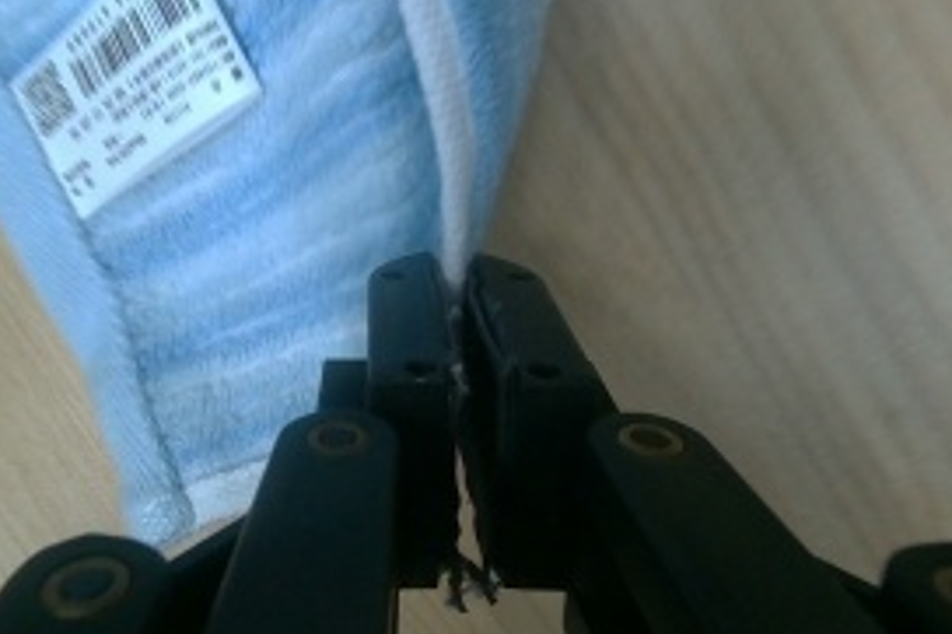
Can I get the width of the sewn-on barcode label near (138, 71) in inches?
Maybe 1 inch.
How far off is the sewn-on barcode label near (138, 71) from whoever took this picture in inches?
Maybe 5 inches.
